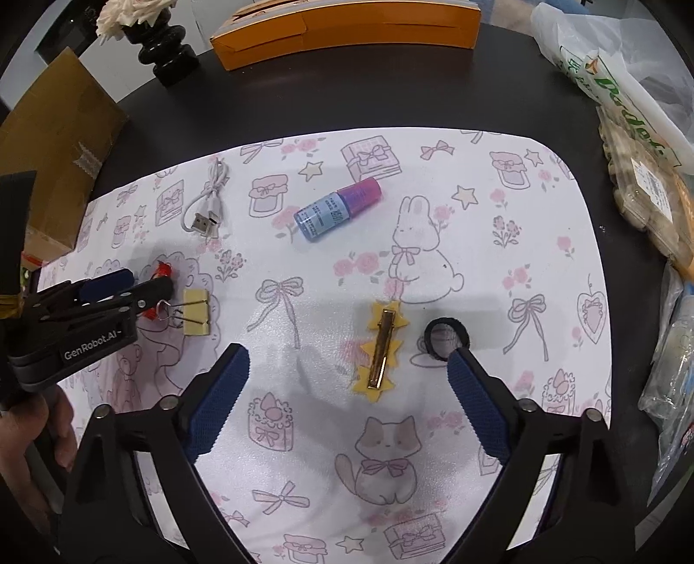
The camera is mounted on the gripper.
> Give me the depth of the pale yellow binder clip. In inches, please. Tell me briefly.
Maybe 6.4 inches.
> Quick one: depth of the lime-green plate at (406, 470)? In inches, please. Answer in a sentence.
This image doesn't seem to have a lime-green plate in it.
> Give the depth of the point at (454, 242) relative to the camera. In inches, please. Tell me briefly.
About 6.2 inches from the camera.
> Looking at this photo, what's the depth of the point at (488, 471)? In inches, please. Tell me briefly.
About 4.5 inches from the camera.
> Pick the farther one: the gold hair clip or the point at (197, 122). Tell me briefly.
Looks like the point at (197, 122).
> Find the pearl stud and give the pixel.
I don't see a pearl stud.
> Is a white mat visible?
Yes
